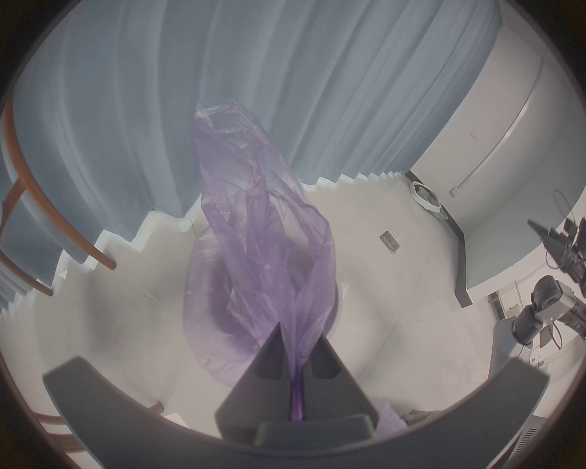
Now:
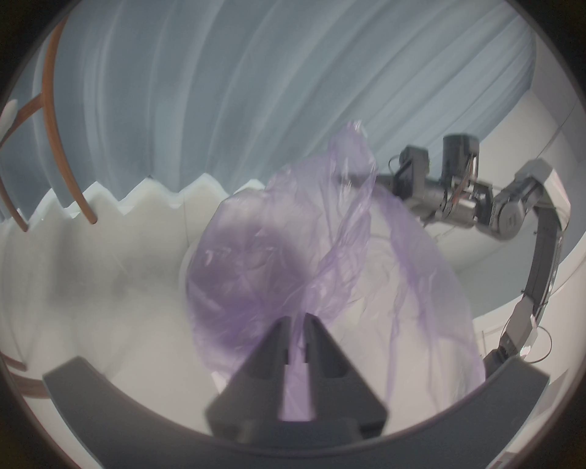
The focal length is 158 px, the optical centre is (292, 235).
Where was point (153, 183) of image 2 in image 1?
[158, 215]
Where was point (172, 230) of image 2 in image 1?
[189, 254]
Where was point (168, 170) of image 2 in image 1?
[167, 199]
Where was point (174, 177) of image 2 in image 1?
[175, 204]
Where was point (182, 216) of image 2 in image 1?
[194, 238]
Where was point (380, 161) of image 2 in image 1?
[375, 128]
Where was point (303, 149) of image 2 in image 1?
[292, 139]
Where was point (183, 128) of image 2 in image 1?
[168, 157]
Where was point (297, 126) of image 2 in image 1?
[279, 118]
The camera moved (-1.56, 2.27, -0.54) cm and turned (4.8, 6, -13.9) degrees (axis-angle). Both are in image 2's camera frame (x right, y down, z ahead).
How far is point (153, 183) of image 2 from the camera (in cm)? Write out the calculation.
In image 1: (158, 215)
Lens distortion: too large to triangulate
Estimated depth ≈ 41.1 cm
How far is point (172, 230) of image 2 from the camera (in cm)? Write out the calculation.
In image 1: (189, 254)
Lens distortion: too large to triangulate
Estimated depth ≈ 40.0 cm
